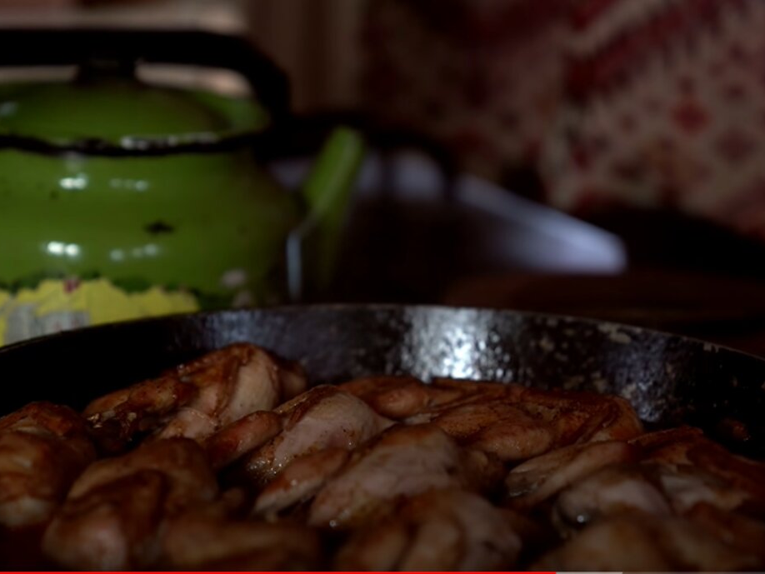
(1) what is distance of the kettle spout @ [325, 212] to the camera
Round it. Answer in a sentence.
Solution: The camera is separated from the kettle spout @ [325, 212] by 0.85 metres.
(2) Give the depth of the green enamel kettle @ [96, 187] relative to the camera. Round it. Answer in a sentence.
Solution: The distance between the lens and the green enamel kettle @ [96, 187] is 0.76 metres.
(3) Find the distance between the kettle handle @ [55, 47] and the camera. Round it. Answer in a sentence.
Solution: Along the camera's viewing axis, the kettle handle @ [55, 47] is 0.80 metres out.
